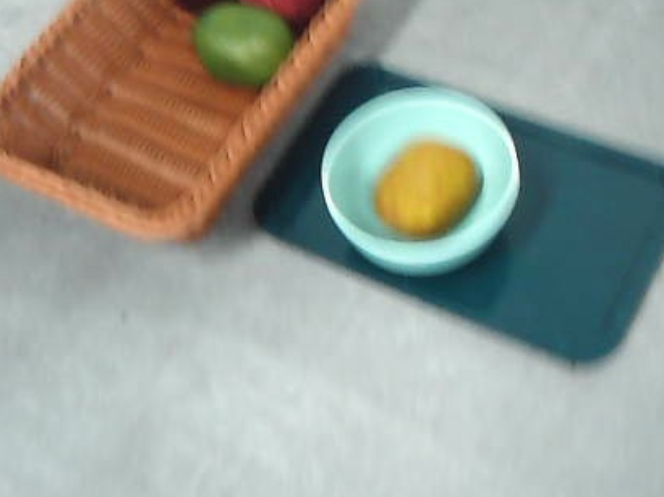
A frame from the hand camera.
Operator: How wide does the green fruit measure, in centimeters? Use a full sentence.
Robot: The width across the green fruit works out to 7.0 cm.
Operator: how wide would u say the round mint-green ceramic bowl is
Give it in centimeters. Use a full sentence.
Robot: The round mint-green ceramic bowl is approximately 12.2 cm in width.
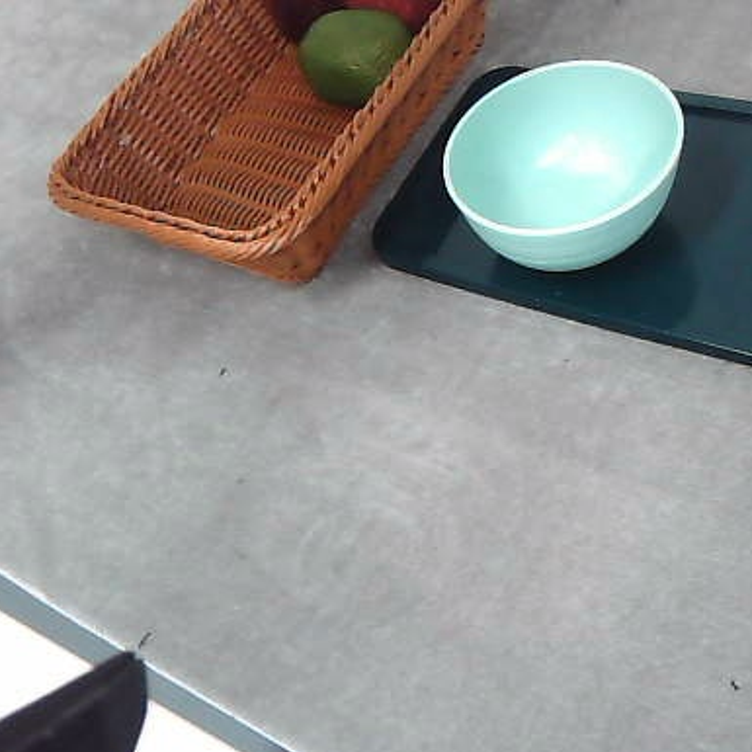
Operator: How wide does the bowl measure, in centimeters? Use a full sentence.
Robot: The width across the bowl works out to 11.9 cm.
